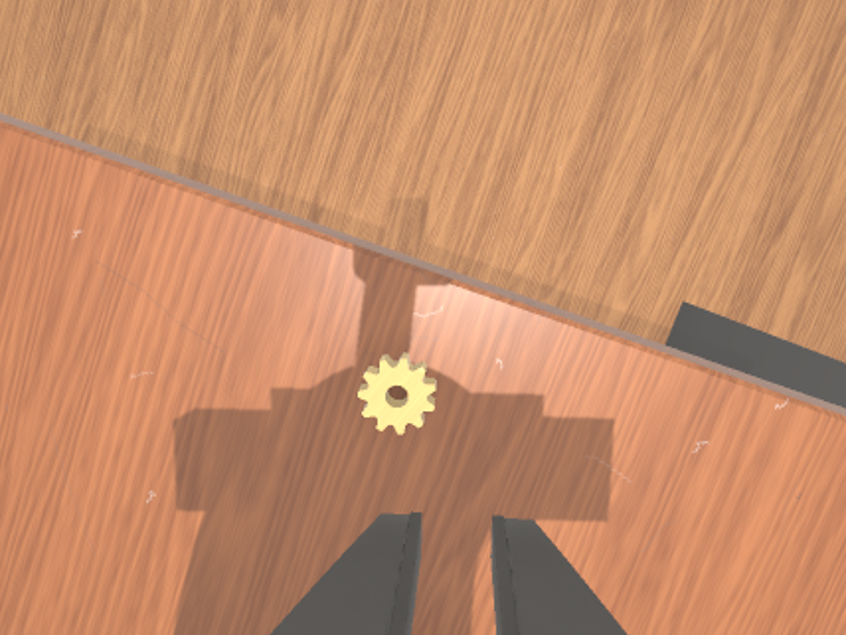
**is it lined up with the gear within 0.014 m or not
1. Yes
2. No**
2.

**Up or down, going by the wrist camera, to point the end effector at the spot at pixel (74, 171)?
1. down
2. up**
2.

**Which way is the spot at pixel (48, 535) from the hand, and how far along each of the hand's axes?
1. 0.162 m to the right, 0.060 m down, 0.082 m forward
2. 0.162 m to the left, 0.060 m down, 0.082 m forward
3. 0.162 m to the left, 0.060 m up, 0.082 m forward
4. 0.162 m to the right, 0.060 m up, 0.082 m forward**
2.

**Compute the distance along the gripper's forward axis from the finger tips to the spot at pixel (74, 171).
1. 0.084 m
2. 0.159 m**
1.

